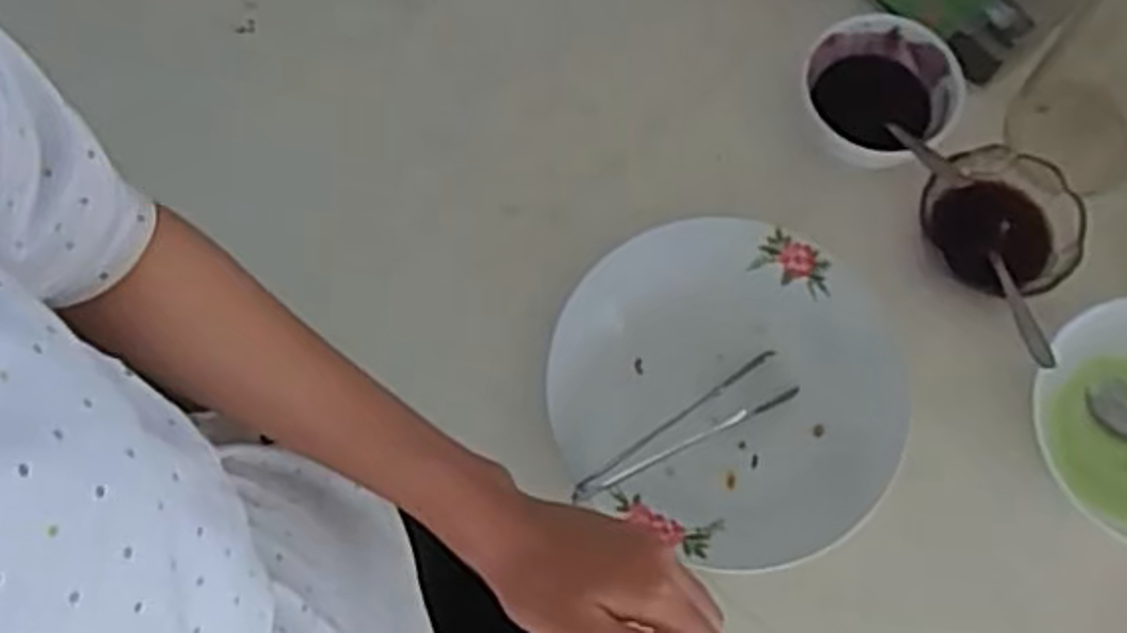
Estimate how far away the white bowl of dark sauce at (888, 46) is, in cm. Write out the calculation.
Edges: (801, 91), (967, 91)
Real size ≈ 10.4 cm
Size in pixels = 967 − 801 = 166 px
Focal length ≈ 1130 px
Distance = focal length × real size ÷ size in pixels = 1130 × 10.4 ÷ 166 = 70.8 cm
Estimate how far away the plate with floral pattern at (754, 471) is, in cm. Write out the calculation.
Edges: (545, 393), (909, 393)
Real size ≈ 20.9 cm
Size in pixels = 909 − 545 = 364 px
Distance = focal length × real size ÷ size in pixels = 1130 × 20.9 ÷ 364 = 64.9 cm
